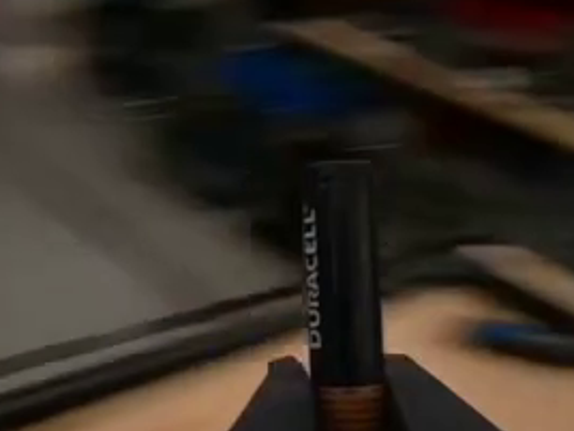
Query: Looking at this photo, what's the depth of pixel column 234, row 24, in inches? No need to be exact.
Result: The estimated depth of pixel column 234, row 24 from the camera is 145 in.
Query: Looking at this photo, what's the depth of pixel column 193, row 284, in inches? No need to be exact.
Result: The estimated depth of pixel column 193, row 284 from the camera is 96 in.
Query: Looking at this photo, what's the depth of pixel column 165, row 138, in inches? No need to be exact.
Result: The estimated depth of pixel column 165, row 138 from the camera is 128 in.
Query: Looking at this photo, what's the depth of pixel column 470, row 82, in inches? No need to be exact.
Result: The estimated depth of pixel column 470, row 82 from the camera is 112 in.
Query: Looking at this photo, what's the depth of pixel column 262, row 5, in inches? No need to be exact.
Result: The estimated depth of pixel column 262, row 5 from the camera is 149 in.
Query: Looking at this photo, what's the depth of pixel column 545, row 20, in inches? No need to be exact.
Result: The estimated depth of pixel column 545, row 20 from the camera is 141 in.
